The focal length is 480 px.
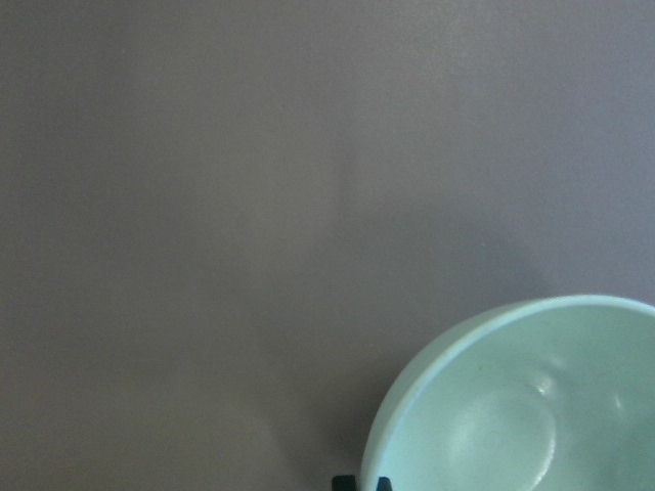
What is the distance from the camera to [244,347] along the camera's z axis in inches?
7.83

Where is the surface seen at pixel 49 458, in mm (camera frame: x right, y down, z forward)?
(-110, 83, 187)

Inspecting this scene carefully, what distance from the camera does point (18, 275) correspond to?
188mm

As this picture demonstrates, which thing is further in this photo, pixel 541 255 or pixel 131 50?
pixel 541 255

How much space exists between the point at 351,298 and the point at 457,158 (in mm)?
80

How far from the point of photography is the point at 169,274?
7.72 inches

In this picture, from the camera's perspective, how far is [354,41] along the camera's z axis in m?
0.211

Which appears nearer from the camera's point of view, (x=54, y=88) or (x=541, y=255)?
(x=54, y=88)

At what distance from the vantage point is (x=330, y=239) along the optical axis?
206 millimetres

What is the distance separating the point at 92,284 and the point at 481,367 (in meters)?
0.160

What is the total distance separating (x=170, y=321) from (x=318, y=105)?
11.1 cm

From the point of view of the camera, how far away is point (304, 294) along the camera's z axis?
20.3 cm

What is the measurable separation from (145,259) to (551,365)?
17.0 centimetres

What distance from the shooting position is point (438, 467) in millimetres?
192

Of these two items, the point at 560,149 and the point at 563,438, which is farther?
the point at 560,149

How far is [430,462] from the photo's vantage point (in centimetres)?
19.1

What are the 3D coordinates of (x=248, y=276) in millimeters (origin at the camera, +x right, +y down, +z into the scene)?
(-34, 12, 200)

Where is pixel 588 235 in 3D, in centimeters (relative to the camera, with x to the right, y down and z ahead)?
(12.2, -0.6, 22.3)

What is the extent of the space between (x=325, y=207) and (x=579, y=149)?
12.4 centimetres

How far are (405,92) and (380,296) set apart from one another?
3.61 inches

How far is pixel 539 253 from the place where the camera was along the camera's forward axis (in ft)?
0.719
